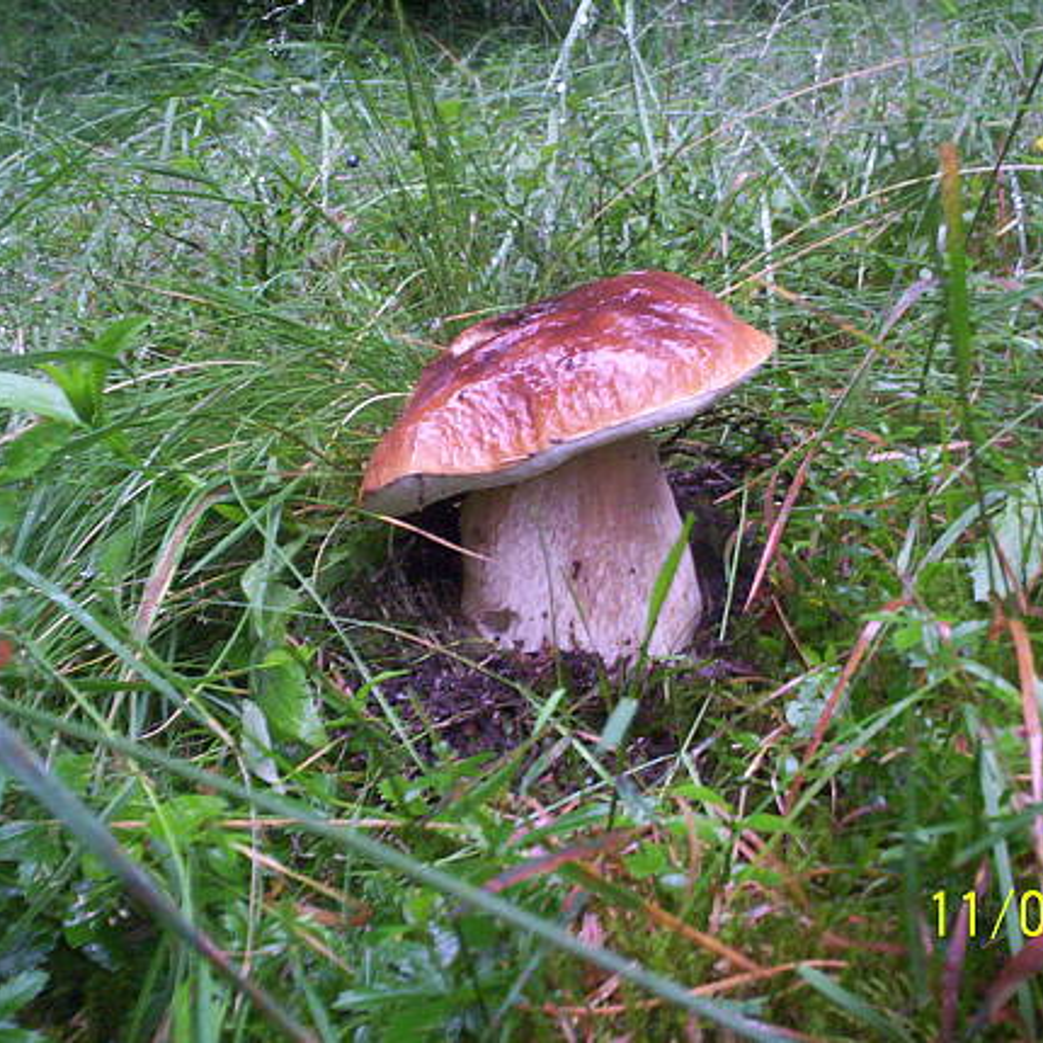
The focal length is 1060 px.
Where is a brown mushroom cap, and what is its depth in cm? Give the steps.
Location: (561, 384)
Edge pixels: (367, 471), (731, 311)
Apparent span = sqrt((731 - 367)**2 + (471 - 311)**2) = 398 px
Real span ~ 12.6 cm
Depth = focal length * real span / apparent span = 1060 * 12.6 / 398 = 33.6 cm
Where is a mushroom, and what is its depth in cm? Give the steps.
Location: (566, 457)
Edge pixels: (503, 641), (634, 272)
Apparent span = sqrt((634 - 503)**2 + (641 - 272)**2) = 392 px
Real span ~ 13.1 cm
Depth = focal length * real span / apparent span = 1060 * 13.1 / 392 = 35.4 cm
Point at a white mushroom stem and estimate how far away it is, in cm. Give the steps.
Location: (580, 556)
Edge pixels: (466, 568), (687, 546)
Apparent span = sqrt((687 - 466)**2 + (568 - 546)**2) = 222 px
Real span ~ 8.1 cm
Depth = focal length * real span / apparent span = 1060 * 8.1 / 222 = 38.7 cm
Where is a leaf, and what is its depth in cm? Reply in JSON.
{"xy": [1041, 517], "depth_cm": 29.9}
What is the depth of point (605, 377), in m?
0.33
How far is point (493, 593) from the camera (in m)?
0.40
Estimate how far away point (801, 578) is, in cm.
37.6
